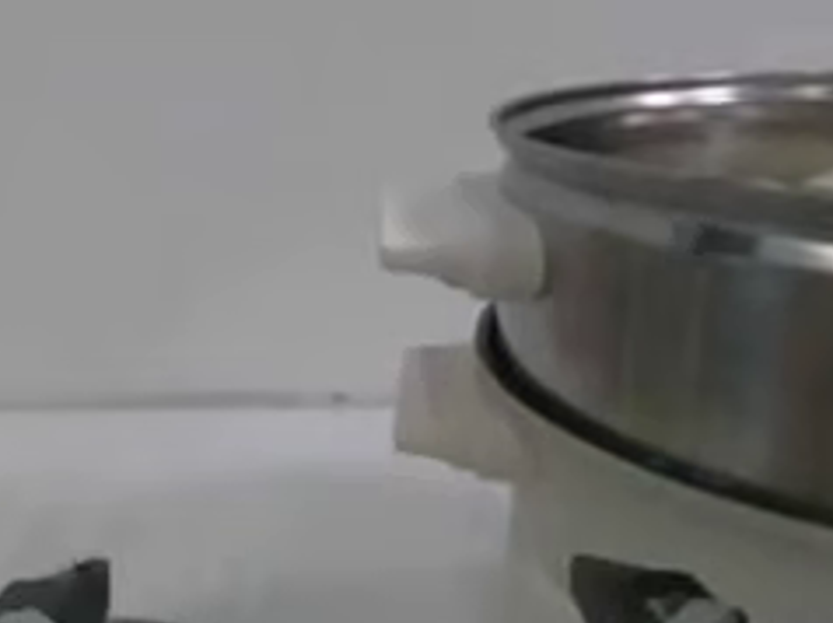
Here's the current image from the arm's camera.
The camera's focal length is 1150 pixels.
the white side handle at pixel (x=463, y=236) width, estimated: 1.7 inches
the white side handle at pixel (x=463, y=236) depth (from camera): 12.7 inches
